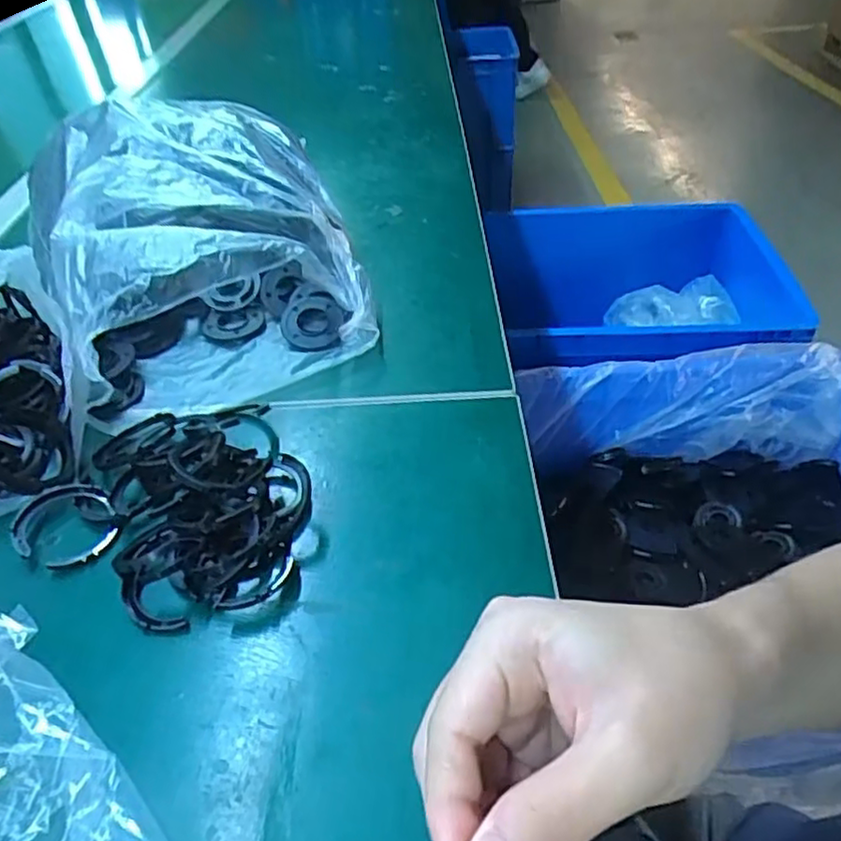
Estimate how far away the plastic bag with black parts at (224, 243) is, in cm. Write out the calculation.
Opposite edges: (121, 99), (231, 406)
Physical span ≈ 23.6 cm
Apparent span = sqrt((231 - 121)^2 + (406 - 99)^2) = 326 px
Focal length ≈ 680 px
Depth = focal length * physical span / apparent span = 680 * 23.6 / 326 = 49.2 cm
